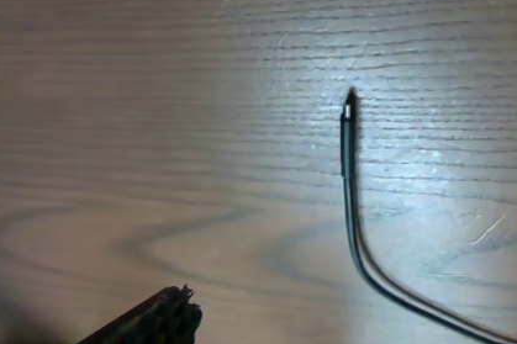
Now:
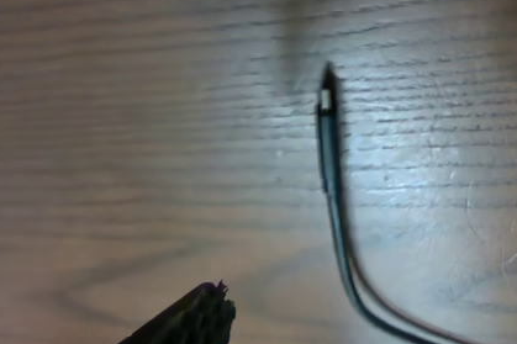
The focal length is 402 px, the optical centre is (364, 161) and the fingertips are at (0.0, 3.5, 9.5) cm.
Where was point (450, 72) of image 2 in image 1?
[434, 98]
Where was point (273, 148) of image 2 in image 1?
[308, 142]
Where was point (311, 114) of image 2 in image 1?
[337, 120]
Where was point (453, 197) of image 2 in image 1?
[434, 188]
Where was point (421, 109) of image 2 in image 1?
[413, 122]
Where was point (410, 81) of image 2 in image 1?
[406, 103]
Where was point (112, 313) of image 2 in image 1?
[168, 262]
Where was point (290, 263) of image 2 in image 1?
[311, 231]
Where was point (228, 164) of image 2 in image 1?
[273, 152]
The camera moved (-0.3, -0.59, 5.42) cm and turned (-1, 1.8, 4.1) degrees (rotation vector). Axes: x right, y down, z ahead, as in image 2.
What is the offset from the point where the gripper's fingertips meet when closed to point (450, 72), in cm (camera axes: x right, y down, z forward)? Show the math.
Match in image 1: (434, 98)
Lens distortion: small
Corrected for the turn = (434, 98) rotated by (1, -1.8, -4.1) degrees = (416, 87)
Shift in x = 416 − 450 = -34 px
Pixels from centre = 416 − 364 = 52 px
Depth = (focal length × move right − pixels from centre × move ahead) / shift = (402 × (-0.3) − 52 × 5.42) / (-34) = (-120.6 − 281.84) / (-34) = -402.44 / (-34) = 11.8 cm
Right of the camera = (x − centre x) × depth / focal length = (450 − 364) × 11.8 / 402 = 2.5 cm
Down from the camera = (y − centre y) × depth / focal length = (72 − 161) × 11.8 / 402 = -2.6 cm
From the fingertips = (right, down, depth) − fingertips = (2.5, -2.6, 11.8) − (0.0, 3.5, 9.5) = (2.5, -6.1, 2.3) cm
Would closing now pinch that exact spot? no
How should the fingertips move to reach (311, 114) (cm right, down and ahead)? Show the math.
Match in image 1: (337, 120)
Lens distortion: small, but the point shifts too little to triangulate reliably
Estimated depth ≈ 12.6 cm
Right of the camera = (x − centre x) × depth / focal length = (311 − 364) × 12.6 / 402 = -1.7 cm
Down from the camera = (y − centre y) × depth / focal length = (114 − 161) × 12.6 / 402 = -1.5 cm
From the fingertips = (right, down, depth) − fingertips = (-1.7, -1.5, 12.6) − (0.0, 3.5, 9.5) = (-1.7, -5.0, 3.1) cm
Would closing now pinch that exact spot? no
